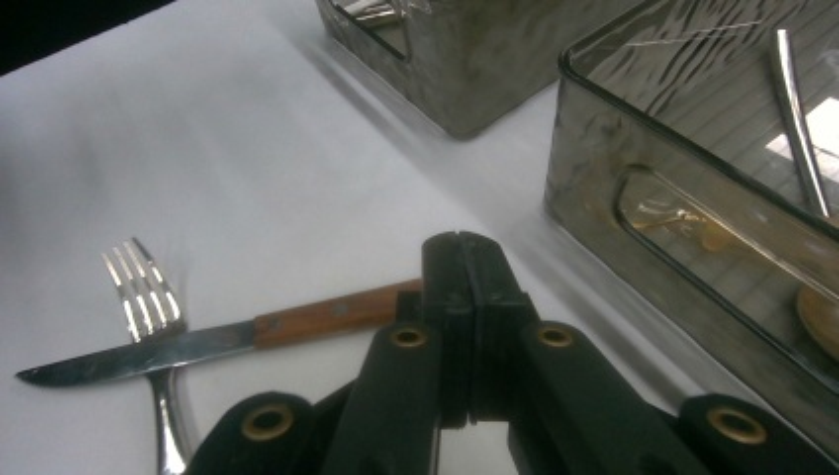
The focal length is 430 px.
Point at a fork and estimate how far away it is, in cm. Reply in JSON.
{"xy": [143, 291], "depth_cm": 20.0}
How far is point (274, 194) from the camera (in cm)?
22.2
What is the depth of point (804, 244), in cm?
9.5
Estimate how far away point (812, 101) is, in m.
0.200
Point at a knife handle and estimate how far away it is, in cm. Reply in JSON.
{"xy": [359, 311], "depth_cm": 17.0}
